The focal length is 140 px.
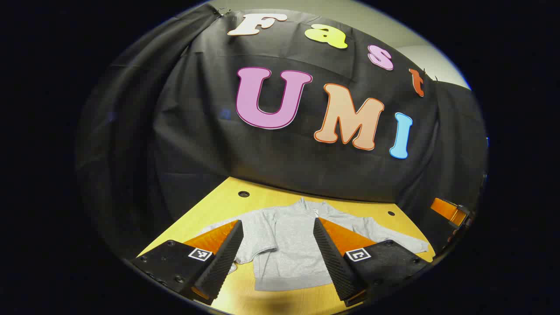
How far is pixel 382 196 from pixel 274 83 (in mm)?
872

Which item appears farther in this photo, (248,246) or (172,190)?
(172,190)

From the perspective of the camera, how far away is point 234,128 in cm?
60.1

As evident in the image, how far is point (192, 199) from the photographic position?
0.651 m

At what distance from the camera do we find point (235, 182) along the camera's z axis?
2.191ft

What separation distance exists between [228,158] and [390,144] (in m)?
0.823

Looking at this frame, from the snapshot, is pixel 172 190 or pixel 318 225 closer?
pixel 318 225

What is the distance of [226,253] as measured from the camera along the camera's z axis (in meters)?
0.077

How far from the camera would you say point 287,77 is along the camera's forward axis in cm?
49.1

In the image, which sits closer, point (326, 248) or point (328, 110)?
point (326, 248)

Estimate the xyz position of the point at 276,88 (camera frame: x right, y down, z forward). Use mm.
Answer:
(-15, -348, 520)

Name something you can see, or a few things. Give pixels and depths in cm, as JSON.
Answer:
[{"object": "black cloth wall", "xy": [284, 166], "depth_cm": 64.0}, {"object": "yellow table", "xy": [227, 201], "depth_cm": 51.4}, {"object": "grey sweatshirt", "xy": [288, 245], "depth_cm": 33.6}]

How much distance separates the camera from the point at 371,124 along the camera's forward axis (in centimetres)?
52.4

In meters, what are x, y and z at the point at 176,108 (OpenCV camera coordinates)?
(-0.506, -0.290, 0.499)

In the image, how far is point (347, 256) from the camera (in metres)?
0.060

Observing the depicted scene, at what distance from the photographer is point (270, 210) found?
482 millimetres

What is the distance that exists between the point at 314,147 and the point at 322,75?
36.7 centimetres

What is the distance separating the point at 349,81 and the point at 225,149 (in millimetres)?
690
